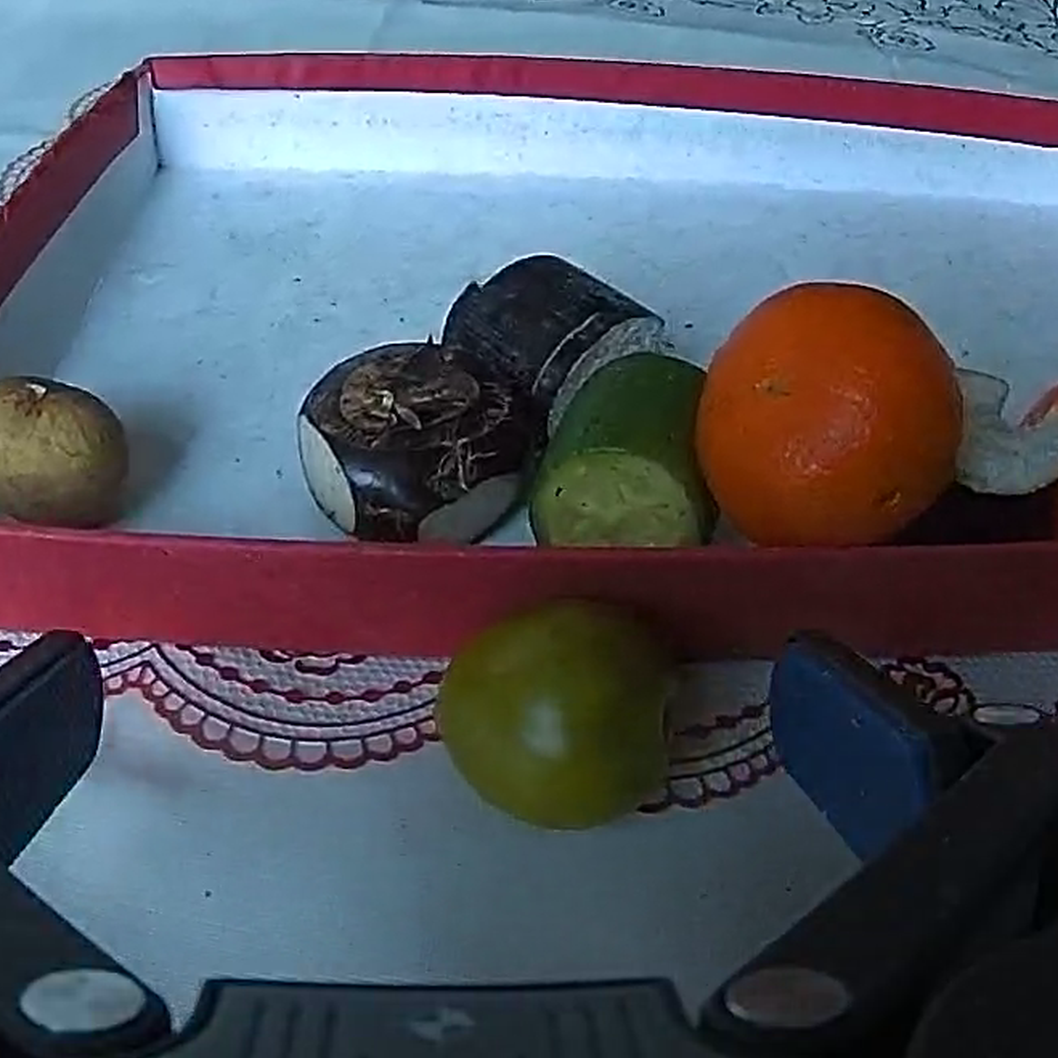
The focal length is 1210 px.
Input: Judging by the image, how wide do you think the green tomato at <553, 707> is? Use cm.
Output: Probably around 3.2 centimeters.
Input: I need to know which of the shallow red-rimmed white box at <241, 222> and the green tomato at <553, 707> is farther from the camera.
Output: It's the shallow red-rimmed white box.
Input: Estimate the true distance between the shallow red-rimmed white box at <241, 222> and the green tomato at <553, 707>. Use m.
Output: They're about 0.196 meters apart.
